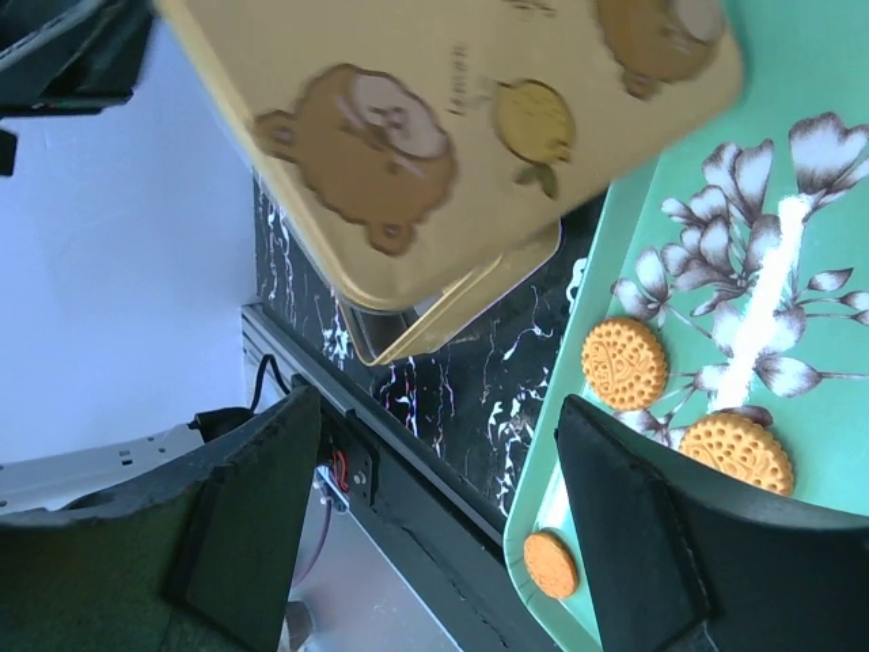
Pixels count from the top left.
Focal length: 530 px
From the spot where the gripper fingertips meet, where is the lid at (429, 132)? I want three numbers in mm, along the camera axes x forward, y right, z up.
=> 24, -2, 85
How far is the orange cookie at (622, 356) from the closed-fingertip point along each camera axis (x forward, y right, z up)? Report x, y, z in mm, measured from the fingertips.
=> 121, 95, 7
